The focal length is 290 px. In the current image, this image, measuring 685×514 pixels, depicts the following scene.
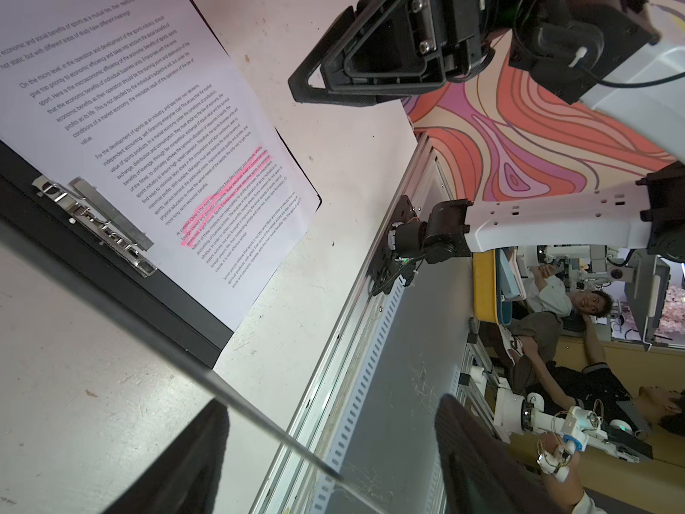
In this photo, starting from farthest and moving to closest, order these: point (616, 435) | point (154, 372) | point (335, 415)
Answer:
point (616, 435), point (335, 415), point (154, 372)

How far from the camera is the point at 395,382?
0.56 m

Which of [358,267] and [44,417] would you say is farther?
[358,267]

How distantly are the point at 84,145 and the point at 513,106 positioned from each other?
70.1 centimetres

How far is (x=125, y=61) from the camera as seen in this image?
24.1 cm

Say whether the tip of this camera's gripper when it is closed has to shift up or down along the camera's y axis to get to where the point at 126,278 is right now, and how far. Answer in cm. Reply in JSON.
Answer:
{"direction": "up", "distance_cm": 3.3}

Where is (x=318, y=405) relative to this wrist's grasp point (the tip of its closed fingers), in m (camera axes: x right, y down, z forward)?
(-0.029, 0.146, 0.311)

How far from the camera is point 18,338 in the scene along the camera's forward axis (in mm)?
188

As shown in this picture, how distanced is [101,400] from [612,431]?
42.12 inches

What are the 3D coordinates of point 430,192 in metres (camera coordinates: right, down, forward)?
(0.213, -0.147, 0.713)

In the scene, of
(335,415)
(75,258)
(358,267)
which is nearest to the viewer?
(75,258)

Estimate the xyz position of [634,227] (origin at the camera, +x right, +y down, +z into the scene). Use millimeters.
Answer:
(335, -32, 349)

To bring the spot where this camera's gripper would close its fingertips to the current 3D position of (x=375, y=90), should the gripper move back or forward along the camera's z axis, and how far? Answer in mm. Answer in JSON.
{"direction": "forward", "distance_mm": 96}

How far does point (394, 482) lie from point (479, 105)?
720 millimetres

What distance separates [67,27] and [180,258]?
0.19 metres

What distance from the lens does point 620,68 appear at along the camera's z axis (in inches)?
9.53

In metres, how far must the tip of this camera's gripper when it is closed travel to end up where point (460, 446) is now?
0.04

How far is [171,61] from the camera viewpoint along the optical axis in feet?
0.89

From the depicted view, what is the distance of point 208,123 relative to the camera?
0.30 meters

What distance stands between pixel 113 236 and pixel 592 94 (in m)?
0.43

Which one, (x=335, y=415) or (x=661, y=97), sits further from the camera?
(x=335, y=415)

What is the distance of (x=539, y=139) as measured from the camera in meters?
0.63

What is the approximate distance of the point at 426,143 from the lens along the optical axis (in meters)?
0.71

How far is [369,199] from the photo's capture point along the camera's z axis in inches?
20.45

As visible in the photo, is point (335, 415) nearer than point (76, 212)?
No

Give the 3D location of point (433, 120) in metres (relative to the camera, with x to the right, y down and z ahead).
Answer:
(0.212, -0.302, 0.686)

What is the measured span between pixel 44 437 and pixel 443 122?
779 millimetres
